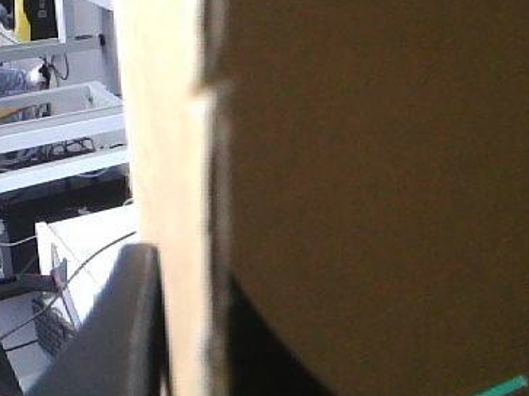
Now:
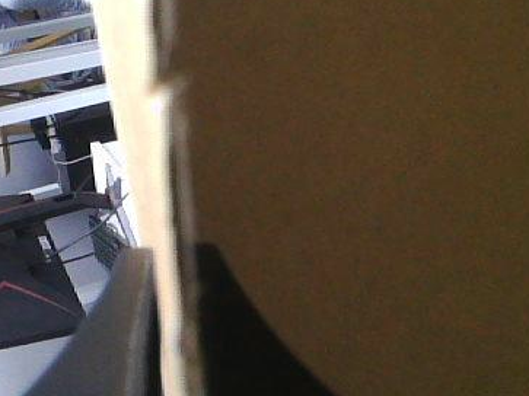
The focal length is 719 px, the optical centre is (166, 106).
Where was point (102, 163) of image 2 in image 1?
[47, 244]
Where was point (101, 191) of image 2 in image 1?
[46, 273]
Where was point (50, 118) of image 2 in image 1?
out of view
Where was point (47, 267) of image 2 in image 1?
out of view
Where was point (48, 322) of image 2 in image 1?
out of view
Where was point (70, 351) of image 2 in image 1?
on the gripper
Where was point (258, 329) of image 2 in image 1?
on the gripper
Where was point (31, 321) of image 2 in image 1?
out of view
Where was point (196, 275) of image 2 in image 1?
on the gripper
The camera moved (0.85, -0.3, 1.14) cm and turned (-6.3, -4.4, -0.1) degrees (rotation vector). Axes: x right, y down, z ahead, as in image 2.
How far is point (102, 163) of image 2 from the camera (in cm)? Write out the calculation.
Same point in image 1: (47, 244)
Lens distortion: small
With the camera's turn undone = (47, 244) rotated by (6.3, 4.4, 0.1) degrees = (104, 162)
Parallax in x = 104 − 102 = 2 px, too small to triangulate
Depth by eye ≈ 197.5 cm
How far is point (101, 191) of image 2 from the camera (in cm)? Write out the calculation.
Same point in image 1: (46, 273)
Lens distortion: small
With the camera's turn undone = (46, 273) rotated by (6.3, 4.4, 0.1) degrees = (104, 190)
Parallax in x = 104 − 101 = 3 px, too small to triangulate
Depth by eye ≈ 200.3 cm
